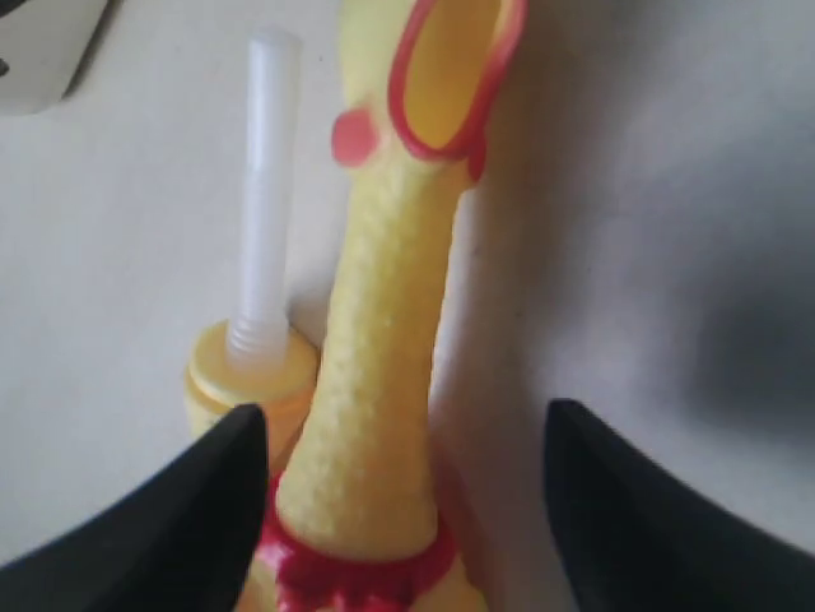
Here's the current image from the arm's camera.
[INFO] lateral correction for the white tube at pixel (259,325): left
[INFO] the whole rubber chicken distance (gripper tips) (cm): 3
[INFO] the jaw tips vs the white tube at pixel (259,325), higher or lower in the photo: lower
